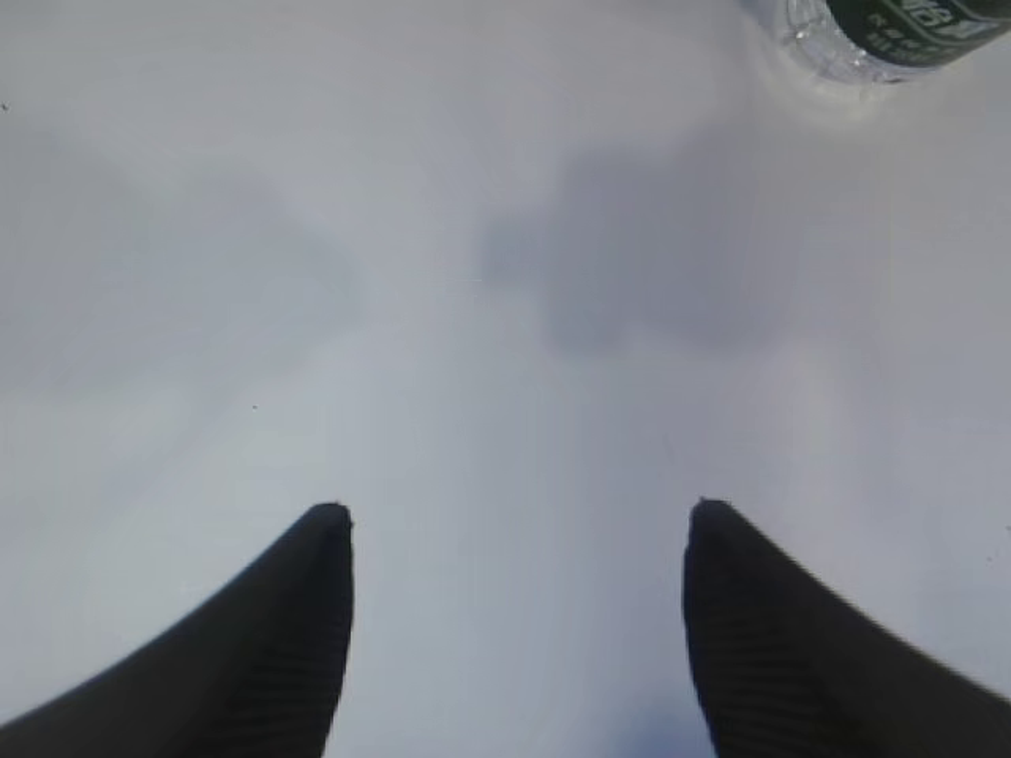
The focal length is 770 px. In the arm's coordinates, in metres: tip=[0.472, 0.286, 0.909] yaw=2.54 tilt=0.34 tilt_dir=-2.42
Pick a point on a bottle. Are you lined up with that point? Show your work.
Bottle: at (855, 40)
Spot straight below the gripper: (480, 432)
Gap right in the image ≈ 0.107 m
Gap up in the image ≈ 0.120 m
Image right, in the arm's axes = (cos(yaw), sin(yaw)) = (cos(2.54), sin(2.54)) = (-0.824, 0.566)
Image up, in the arm's axes = (-sin(yaw), cos(yaw)) = (-0.566, -0.824)
Move = gap right × image right + gap up × image up = 0.107 × (-0.824, 0.566) + 0.120 × (-0.566, -0.824) = (-0.156, -0.038) m
Target = tip + move = (0.472, 0.286) + (-0.156, -0.038) = (0.316, 0.248) m
Distance to move = √((-0.156)² + (-0.038)²) = 0.161 m
Lined up (within 0.02 m)? 0.161 ≥ 0.02, so no
